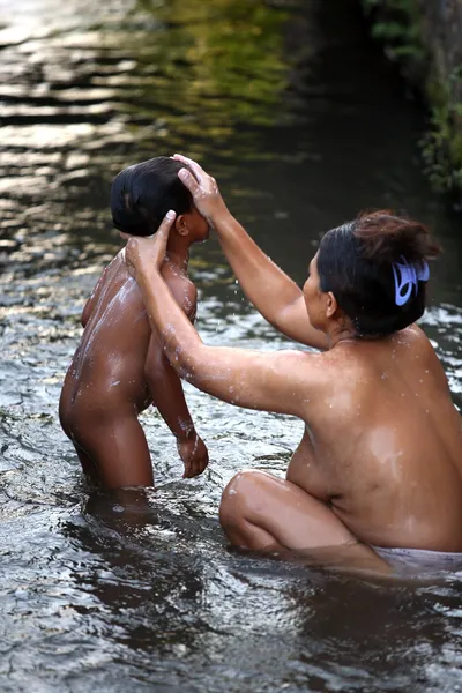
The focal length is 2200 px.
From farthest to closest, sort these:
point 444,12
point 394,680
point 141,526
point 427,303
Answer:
point 444,12
point 427,303
point 141,526
point 394,680

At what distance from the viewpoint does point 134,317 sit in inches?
338

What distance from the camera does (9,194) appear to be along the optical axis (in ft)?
53.2

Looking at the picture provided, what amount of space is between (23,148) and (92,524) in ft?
32.2

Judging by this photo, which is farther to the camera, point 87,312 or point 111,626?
point 87,312

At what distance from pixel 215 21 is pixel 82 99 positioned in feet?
21.2

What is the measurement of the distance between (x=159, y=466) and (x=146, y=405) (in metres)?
0.81

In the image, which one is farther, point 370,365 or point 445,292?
point 445,292

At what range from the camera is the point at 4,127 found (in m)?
18.8

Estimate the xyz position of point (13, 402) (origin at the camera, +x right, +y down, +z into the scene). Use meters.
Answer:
(-1.06, 0.27, 10.75)

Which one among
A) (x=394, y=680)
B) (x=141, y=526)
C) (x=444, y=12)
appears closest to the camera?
(x=394, y=680)

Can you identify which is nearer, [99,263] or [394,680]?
[394,680]

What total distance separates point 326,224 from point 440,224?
88 centimetres

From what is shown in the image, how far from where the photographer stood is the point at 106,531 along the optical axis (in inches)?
328

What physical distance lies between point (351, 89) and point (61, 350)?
10.5m

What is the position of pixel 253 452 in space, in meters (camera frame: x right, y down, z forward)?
(0.10, 0.48, 10.08)

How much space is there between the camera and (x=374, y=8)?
83.9ft

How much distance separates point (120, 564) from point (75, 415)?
103 cm

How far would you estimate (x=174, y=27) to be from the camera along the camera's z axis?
25.6 metres

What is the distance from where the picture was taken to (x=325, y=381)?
711 cm

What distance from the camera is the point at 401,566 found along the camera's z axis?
24.5ft

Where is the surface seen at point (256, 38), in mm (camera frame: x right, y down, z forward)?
(295, -3496, 25039)

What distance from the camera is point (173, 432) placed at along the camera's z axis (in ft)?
28.2
